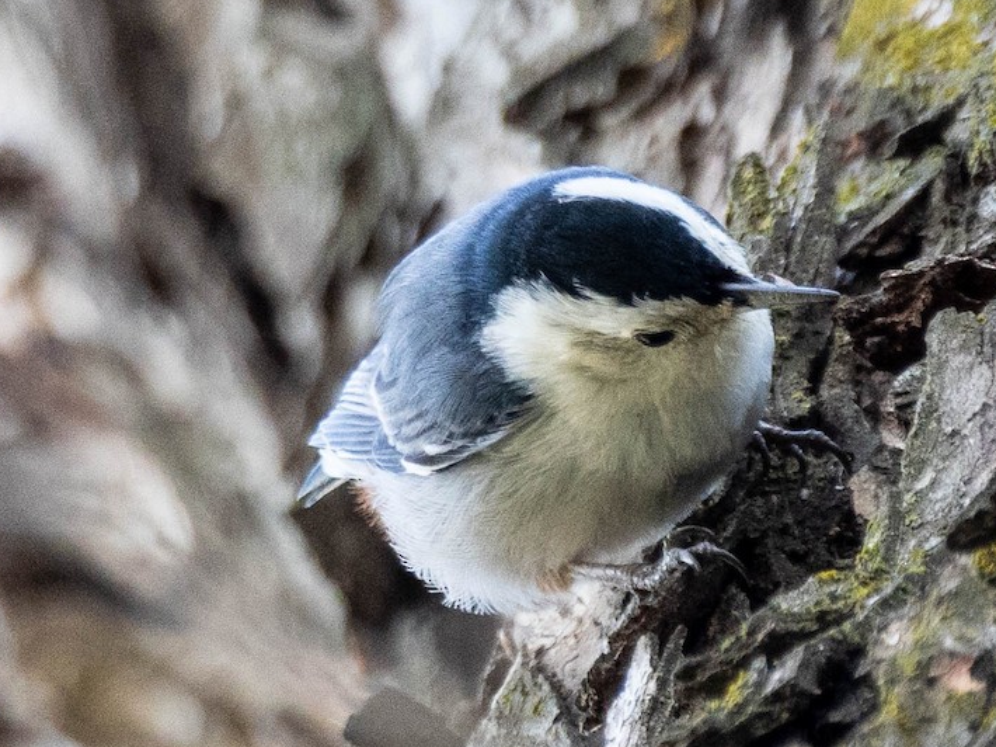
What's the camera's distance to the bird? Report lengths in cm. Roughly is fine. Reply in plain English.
30 cm from the camera.
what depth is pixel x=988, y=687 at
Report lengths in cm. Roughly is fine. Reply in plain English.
About 22 cm.
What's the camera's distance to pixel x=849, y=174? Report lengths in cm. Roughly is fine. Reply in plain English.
Maybe 29 cm.
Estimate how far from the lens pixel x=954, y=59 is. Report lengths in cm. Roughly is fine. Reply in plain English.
It's 29 cm away.
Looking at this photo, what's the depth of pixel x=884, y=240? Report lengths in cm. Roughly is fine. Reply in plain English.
Approximately 28 cm.
